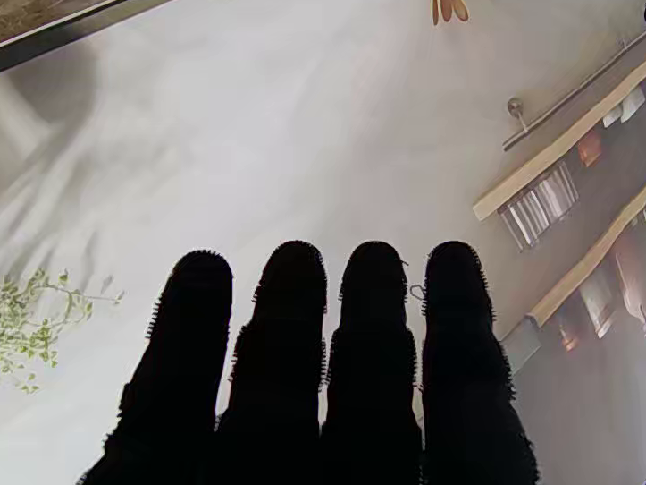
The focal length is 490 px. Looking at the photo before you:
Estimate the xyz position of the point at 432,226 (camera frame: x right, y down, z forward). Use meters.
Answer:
(0.158, -0.023, 0.693)

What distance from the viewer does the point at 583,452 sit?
83.2 centimetres

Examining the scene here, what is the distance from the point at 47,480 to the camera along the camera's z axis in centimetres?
53.1

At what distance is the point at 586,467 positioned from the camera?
0.835 meters

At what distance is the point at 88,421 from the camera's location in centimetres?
54.5

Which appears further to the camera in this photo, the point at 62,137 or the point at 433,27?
the point at 433,27

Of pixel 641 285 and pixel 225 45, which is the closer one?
pixel 225 45

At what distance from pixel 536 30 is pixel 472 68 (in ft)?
0.481

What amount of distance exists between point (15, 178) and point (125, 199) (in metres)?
0.099

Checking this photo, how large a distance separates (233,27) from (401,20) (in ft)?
0.783

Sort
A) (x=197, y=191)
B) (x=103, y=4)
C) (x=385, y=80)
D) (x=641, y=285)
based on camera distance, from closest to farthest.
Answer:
(x=103, y=4) < (x=197, y=191) < (x=385, y=80) < (x=641, y=285)

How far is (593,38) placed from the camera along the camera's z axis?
80.0 centimetres

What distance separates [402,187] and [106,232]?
37.4cm

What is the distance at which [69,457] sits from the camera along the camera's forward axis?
1.766ft

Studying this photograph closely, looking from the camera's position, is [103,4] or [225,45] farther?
[225,45]

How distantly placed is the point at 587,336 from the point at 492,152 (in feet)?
1.248

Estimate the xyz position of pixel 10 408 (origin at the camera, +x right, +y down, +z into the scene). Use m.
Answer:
(-0.309, 0.165, 0.512)

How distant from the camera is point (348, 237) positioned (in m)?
0.655

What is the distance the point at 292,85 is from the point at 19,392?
450 mm

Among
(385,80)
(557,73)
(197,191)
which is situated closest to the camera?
(197,191)

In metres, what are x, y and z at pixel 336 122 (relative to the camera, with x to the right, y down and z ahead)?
(0.019, -0.159, 0.644)

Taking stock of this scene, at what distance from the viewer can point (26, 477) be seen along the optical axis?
1.713ft

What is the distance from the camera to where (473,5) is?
0.706 m
